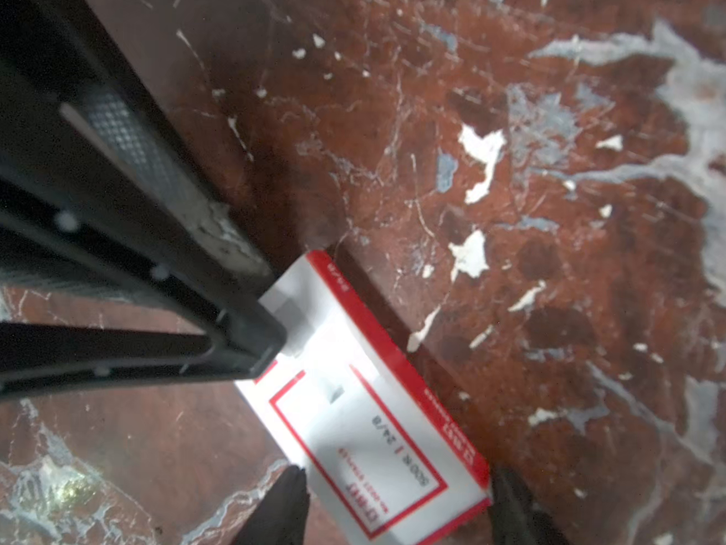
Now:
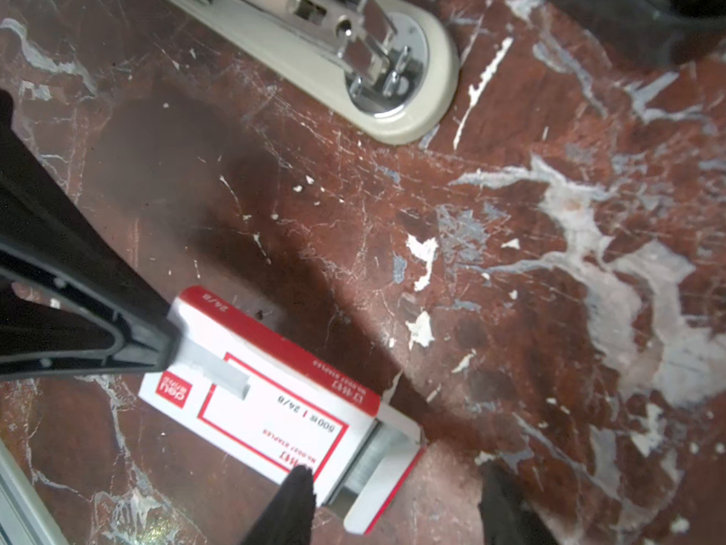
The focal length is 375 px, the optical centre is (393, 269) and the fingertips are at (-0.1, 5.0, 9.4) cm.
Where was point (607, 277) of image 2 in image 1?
out of view
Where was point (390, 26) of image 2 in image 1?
out of view
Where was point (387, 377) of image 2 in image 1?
[418, 315]
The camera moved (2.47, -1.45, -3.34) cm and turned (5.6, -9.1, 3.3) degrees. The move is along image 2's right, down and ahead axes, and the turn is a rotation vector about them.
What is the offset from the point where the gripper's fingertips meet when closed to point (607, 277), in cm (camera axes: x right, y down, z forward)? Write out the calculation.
In image 1: out of view, so can't triangulate
Depth by eye: about 10.0 cm
Right of the camera = (x - centre x) * depth / focal length = (607 - 393) * 10.0 / 375 = 5.7 cm
Down from the camera = (y - centre y) * depth / focal length = (277 - 269) * 10.0 / 375 = 0.2 cm
Offset = (right, down, depth) - fingertips = (5.7, 0.2, 10.0) - (-0.1, 5.0, 9.4) = (5.8, -4.8, 0.6) cm
Would the fingertips close on that exact spot? no
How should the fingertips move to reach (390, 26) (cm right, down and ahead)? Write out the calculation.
In image 1: out of view, so can't triangulate
Depth by eye: about 10.1 cm
Right of the camera: about -0.1 cm
Down from the camera: about -6.1 cm
Offset = (right, down, depth) - fingertips = (-0.1, -6.1, 10.1) - (-0.1, 5.0, 9.4) = (0.0, -11.1, 0.7) cm
Would the fingertips close on that exact spot? no
